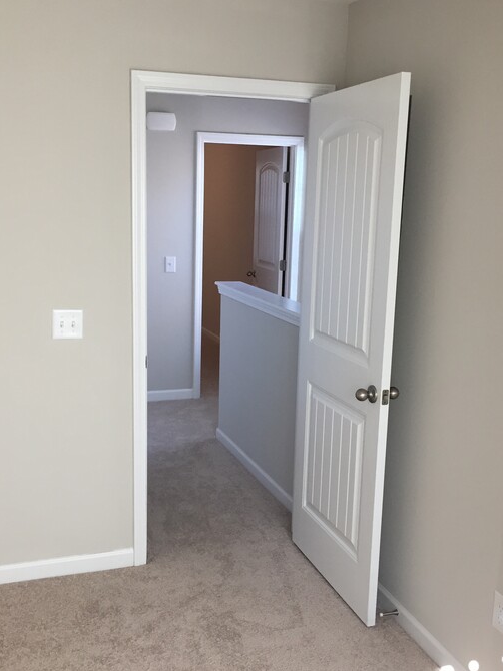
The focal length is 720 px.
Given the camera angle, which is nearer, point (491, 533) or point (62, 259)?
point (491, 533)

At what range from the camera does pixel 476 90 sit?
7.42ft

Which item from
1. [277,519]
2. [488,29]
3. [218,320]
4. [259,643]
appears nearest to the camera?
[488,29]

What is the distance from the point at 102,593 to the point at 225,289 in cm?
220

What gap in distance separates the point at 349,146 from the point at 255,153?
415 centimetres

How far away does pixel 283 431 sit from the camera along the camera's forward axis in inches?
150

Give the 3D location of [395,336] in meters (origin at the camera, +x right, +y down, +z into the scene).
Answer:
(0.54, 0.00, 2.75)

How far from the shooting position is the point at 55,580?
2.99 meters

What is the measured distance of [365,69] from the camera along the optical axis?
293 centimetres

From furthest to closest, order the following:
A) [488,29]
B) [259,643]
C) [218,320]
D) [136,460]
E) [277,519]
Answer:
[218,320]
[277,519]
[136,460]
[259,643]
[488,29]

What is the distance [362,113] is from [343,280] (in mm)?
613

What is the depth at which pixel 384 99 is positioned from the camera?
2.46 metres

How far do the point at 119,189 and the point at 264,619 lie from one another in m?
1.76

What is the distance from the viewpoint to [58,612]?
2752mm

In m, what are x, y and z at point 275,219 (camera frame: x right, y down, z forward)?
(0.20, -0.97, 6.10)

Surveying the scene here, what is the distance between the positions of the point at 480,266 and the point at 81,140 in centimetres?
154

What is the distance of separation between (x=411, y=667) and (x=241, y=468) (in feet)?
6.41

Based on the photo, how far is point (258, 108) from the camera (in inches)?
213

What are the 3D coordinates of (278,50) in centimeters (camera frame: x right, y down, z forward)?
(11, -116, 297)

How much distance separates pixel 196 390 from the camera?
5.78 meters

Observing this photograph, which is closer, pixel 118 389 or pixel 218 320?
pixel 118 389

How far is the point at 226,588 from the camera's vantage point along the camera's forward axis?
297 cm

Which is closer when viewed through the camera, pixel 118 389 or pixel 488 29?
pixel 488 29
